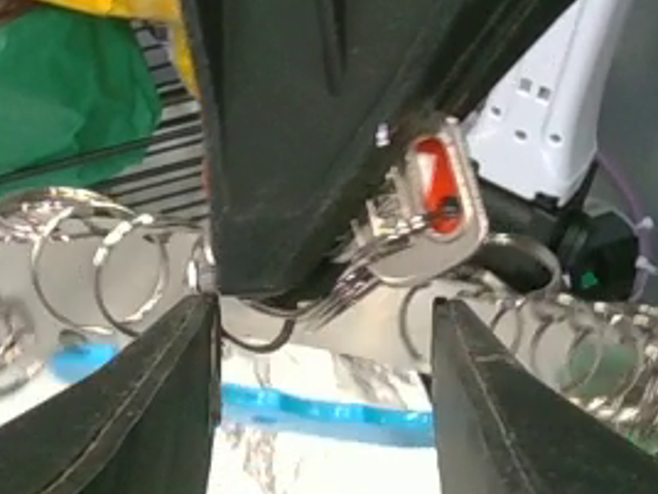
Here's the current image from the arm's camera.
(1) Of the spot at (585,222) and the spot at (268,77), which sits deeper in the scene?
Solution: The spot at (585,222)
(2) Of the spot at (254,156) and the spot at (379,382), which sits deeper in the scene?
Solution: The spot at (379,382)
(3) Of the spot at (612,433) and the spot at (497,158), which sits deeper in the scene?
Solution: The spot at (497,158)
